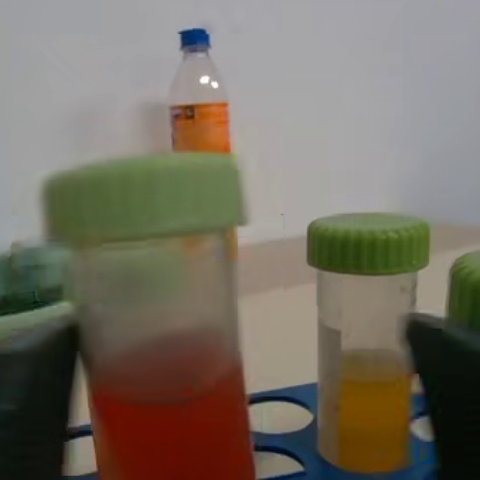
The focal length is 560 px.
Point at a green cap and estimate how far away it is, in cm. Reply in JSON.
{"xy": [373, 244], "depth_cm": 15.0}
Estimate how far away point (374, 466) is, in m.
0.169
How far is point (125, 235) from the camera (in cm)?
8.6
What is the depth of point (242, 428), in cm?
10.0
